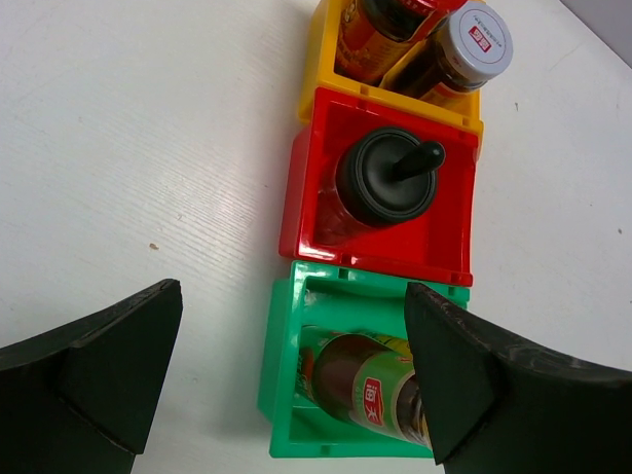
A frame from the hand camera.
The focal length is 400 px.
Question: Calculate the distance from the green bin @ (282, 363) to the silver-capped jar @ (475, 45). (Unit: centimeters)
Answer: about 26.7 cm

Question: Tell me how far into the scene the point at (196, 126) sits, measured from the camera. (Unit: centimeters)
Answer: about 32.1 cm

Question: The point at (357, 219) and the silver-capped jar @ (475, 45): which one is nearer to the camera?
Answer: the point at (357, 219)

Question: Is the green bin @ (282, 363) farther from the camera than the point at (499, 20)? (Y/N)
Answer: N

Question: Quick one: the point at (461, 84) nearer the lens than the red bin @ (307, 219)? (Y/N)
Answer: N

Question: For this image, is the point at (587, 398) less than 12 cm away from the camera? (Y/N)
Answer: Y

